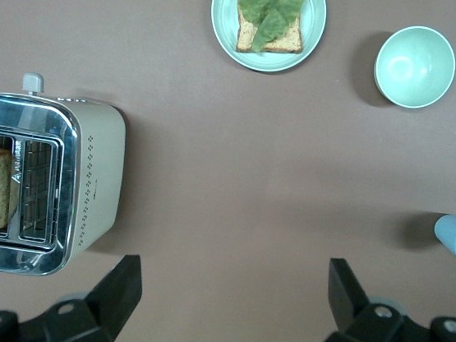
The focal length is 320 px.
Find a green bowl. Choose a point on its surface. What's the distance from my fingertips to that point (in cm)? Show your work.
Where the fingertips would meet: at (235, 275), depth ~ 16.4 cm
Green bowl: at (414, 69), depth ~ 57.2 cm
Ahead = object depth - fingertip depth = 57.2 - 16.4 = 40.8 cm
Right of the fingertips ~ 29.8 cm
Down from the fingertips ~ -21.7 cm
Total distance = sqrt(ahead**2 + right**2 + down**2) = sqrt(40.8**2 + 29.8**2 + (-21.7)**2) = 55.0 cm
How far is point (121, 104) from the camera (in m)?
0.588
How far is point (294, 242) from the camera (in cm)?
62.7
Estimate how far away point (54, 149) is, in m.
0.428
